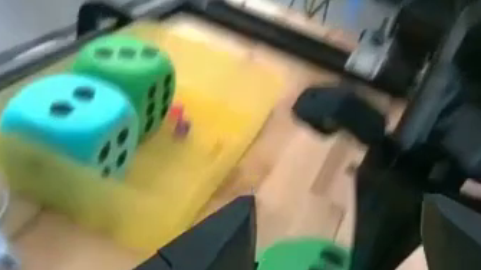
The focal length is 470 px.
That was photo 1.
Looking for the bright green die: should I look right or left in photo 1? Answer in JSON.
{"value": "left"}
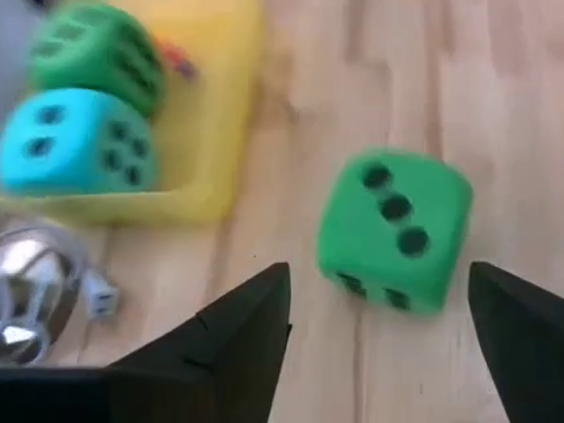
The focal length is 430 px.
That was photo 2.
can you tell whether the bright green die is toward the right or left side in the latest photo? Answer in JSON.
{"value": "right"}
